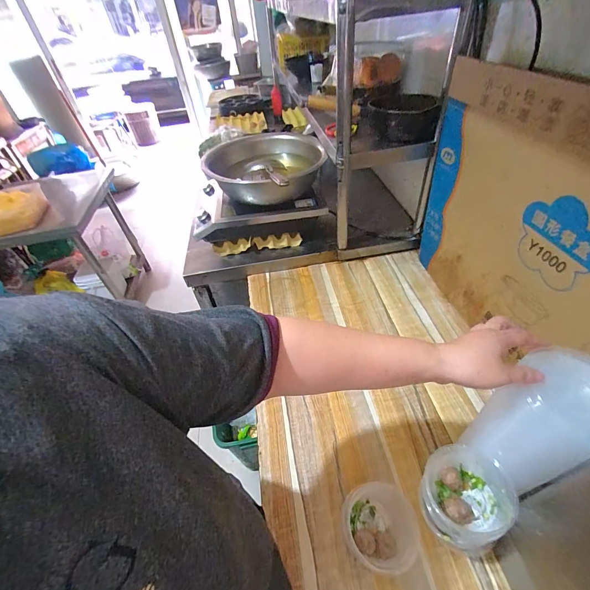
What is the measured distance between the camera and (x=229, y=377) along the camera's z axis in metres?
0.294

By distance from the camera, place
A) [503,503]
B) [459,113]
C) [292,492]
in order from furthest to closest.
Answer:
1. [459,113]
2. [292,492]
3. [503,503]

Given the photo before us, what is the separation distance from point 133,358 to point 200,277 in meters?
0.751

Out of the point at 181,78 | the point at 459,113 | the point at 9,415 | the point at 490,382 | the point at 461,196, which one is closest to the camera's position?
the point at 9,415

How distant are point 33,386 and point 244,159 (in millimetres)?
978

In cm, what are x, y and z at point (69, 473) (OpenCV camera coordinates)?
(-12.9, 10.2, 17.7)

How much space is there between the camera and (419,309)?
84.6 cm

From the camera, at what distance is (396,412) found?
2.138 feet

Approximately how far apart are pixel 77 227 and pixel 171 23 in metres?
1.541

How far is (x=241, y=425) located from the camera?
111.8 cm

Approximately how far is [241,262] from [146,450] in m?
0.818

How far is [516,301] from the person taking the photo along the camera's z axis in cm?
62.7

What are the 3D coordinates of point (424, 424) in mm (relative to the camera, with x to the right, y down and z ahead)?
(265, 266, 632)

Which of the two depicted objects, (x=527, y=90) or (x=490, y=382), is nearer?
(x=490, y=382)

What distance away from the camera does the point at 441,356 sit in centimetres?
35.4

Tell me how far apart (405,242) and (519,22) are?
1.727 ft

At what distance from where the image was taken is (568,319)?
1.704 feet

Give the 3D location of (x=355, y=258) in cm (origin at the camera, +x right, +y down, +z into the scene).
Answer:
(19.1, -11.7, 98.1)

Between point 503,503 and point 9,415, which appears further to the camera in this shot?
point 503,503

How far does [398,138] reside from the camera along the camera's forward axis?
759mm

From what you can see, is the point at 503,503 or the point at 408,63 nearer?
the point at 503,503

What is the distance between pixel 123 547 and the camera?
185mm

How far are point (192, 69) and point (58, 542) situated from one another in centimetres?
249.7
